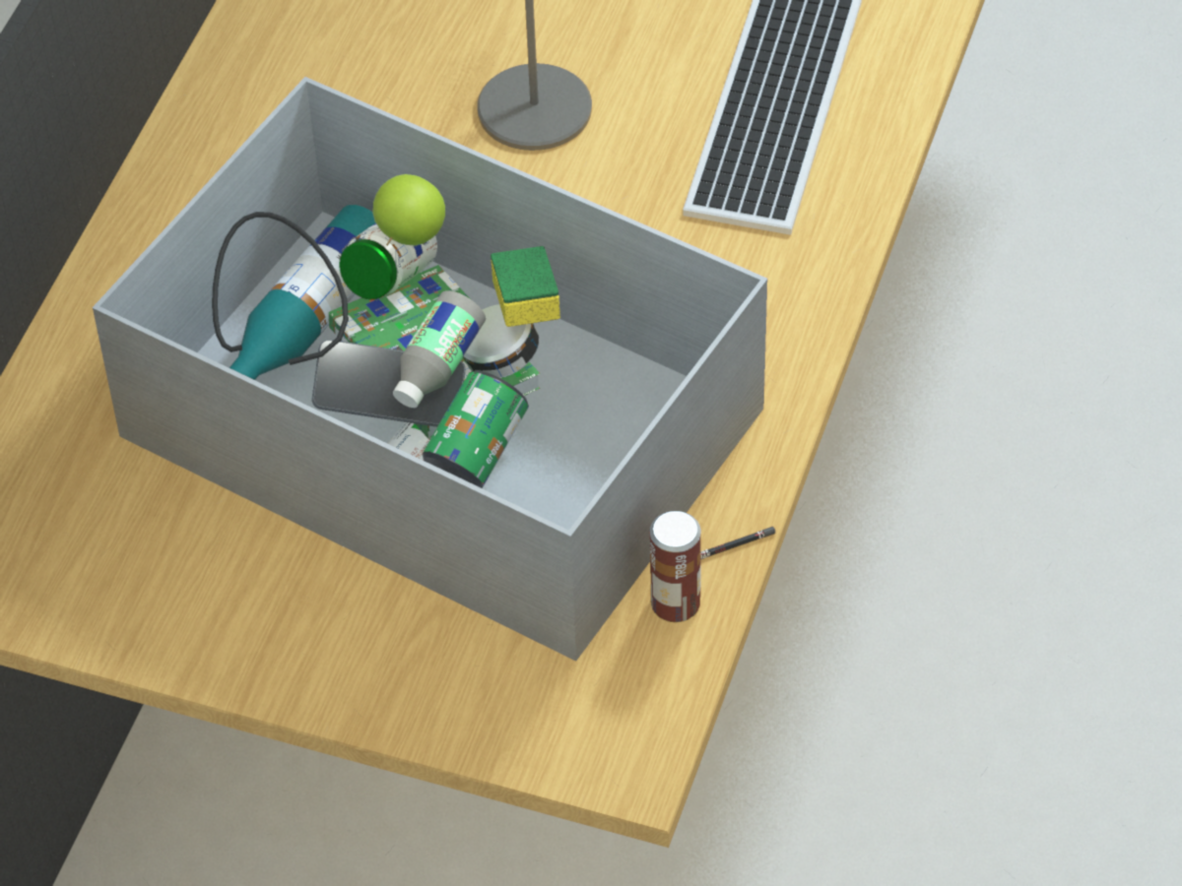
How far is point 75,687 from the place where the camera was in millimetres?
4284

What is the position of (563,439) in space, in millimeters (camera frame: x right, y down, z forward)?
(-30, -4, 3728)

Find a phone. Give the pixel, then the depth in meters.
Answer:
(373, 385), 3.603 meters

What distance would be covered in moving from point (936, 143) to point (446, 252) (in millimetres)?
1501

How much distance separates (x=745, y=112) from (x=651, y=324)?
394 mm

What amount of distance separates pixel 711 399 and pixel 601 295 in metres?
0.245

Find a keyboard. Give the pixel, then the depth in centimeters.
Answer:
(772, 113), 401.5 centimeters

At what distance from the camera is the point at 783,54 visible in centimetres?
408.1

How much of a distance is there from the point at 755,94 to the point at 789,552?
87.4 cm

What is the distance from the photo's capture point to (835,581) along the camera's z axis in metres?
4.658

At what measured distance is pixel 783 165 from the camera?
3961 millimetres

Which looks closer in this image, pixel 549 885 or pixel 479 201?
pixel 479 201

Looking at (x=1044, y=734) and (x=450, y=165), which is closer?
(x=450, y=165)

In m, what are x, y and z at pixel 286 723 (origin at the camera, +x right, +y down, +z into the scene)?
(-0.318, 0.293, 3.504)

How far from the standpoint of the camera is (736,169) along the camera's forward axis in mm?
3963

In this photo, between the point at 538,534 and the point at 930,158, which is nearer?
the point at 538,534

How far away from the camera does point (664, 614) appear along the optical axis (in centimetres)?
356.2

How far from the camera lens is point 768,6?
4.132 meters

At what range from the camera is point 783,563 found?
15.352 feet
